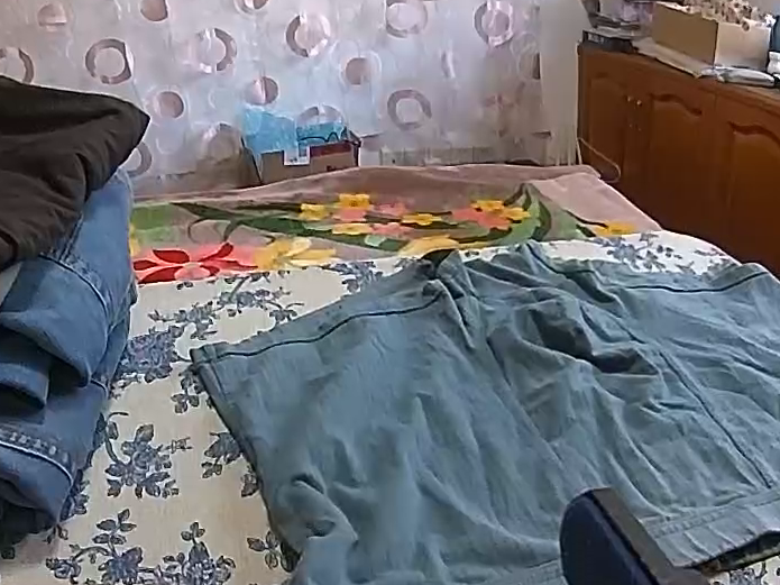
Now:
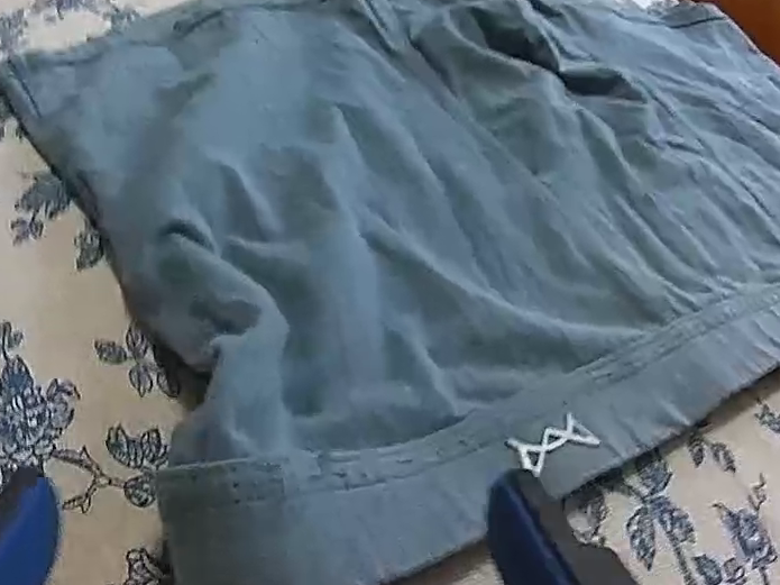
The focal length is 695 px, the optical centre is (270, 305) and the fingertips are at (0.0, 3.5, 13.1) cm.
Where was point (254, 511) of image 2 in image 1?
out of view
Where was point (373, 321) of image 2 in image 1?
[410, 535]
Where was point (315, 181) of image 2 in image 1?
[392, 450]
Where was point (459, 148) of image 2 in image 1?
[498, 425]
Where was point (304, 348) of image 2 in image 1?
[366, 549]
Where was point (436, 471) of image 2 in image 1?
out of view
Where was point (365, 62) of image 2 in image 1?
[447, 359]
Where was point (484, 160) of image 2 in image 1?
[514, 432]
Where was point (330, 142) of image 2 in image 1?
[409, 422]
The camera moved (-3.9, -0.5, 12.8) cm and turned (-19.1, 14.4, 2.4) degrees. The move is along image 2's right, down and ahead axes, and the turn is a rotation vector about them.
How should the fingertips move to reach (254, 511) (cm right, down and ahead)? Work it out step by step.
Same point in image 1: out of view, so can't triangulate
Depth ≈ 12.8 cm
Right of the camera = (x - centre x) · depth / focal length = (254 - 270) · 12.8 / 695 = -0.3 cm
Down from the camera = (y - centre y) · depth / focal length = (511 - 305) · 12.8 / 695 = 3.8 cm
From the fingertips = (right, down, depth) - fingertips = (-0.3, 3.8, 12.8) - (0.0, 3.5, 13.1) = (-0.3, 0.3, -0.3) cm
Between the fingers? yes
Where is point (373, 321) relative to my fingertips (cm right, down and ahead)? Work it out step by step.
Same point in image 1: (410, 535)
Lens distortion: too large to triangulate
Depth ≈ 17.5 cm
Right of the camera = (x - centre x) · depth / focal length = (373 - 270) · 17.5 / 695 = 2.6 cm
Down from the camera = (y - centre y) · depth / focal length = (321 - 305) · 17.5 / 695 = 0.4 cm
From the fingertips = (right, down, depth) - fingertips = (2.6, 0.4, 17.5) - (0.0, 3.5, 13.1) = (2.6, -3.1, 4.4) cm
Between the fingers? no
